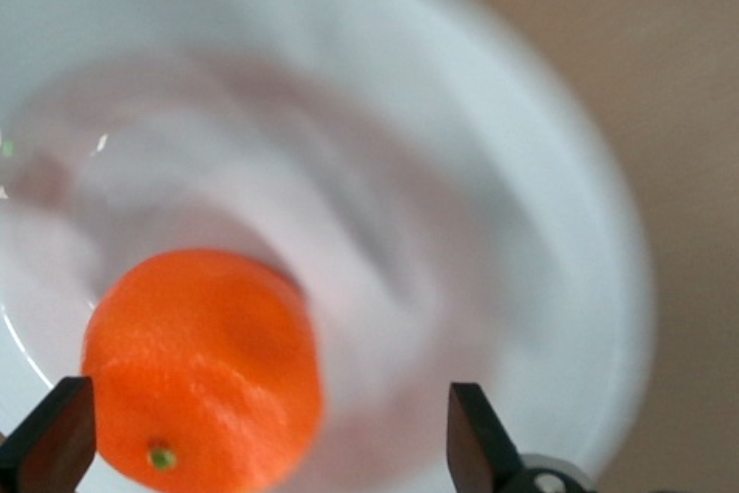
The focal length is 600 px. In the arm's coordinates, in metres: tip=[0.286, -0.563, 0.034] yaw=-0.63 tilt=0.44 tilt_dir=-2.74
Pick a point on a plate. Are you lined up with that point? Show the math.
Plate: at (144, 76)
Spot straight below the gripper: (272, 415)
Offset right in the picture ≈ -0.042 m
Offset up in the picture ≈ 0.083 m
Picture right, in the arm's axes = (cos(yaw), sin(yaw)) = (cos(-0.63), sin(-0.63)) = (0.808, -0.589)
Picture up, in the arm's axes = (-sin(yaw), cos(yaw)) = (0.589, 0.808)
Move = offset right × picture right + offset up × picture up = -0.042 × (0.808, -0.589) + 0.083 × (0.589, 0.808) = (0.015, 0.092) m
Goal = tip + move = (0.286, -0.563) + (0.015, 0.092) = (0.301, -0.471) m
Distance to move = √(0.015² + 0.092²) = 0.093 m
Lined up (within 0.02 m)? 0.093 ≥ 0.02, so no
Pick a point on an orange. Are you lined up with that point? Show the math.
Orange: at (200, 360)
Spot straight below the gripper: (272, 415)
Offset right in the picture ≈ -0.017 m
Offset up in the picture ≈ 0.021 m
Picture right, in the arm's axes = (cos(yaw), sin(yaw)) = (cos(-0.63), sin(-0.63)) = (0.808, -0.589)
Picture up, in the arm's axes = (-sin(yaw), cos(yaw)) = (0.589, 0.808)
Move = offset right × picture right + offset up × picture up = -0.017 × (0.808, -0.589) + 0.021 × (0.589, 0.808) = (-0.001, 0.027) m
Goal = tip + move = (0.286, -0.563) + (-0.001, 0.027) = (0.285, -0.536) m
Distance to move = √((-0.001)² + 0.027²) = 0.027 m
Lined up (within 0.02 m)? 0.027 ≥ 0.02, so no
